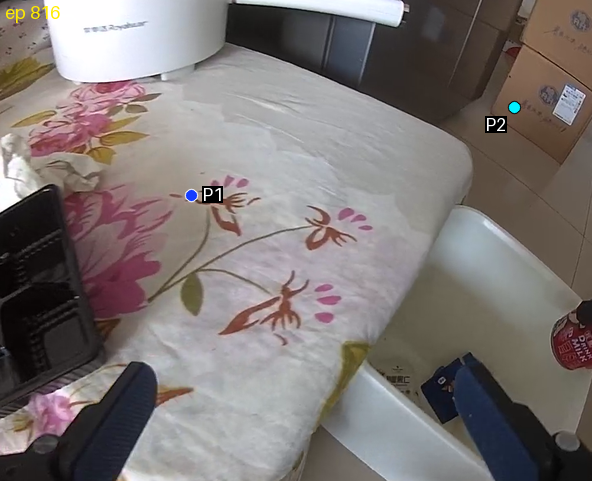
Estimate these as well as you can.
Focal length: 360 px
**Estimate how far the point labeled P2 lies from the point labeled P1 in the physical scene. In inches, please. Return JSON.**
{"value_in": 47.6}

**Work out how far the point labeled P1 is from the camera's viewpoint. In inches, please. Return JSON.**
{"value_in": 9.5}

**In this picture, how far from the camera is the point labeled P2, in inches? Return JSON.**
{"value_in": 40.2}

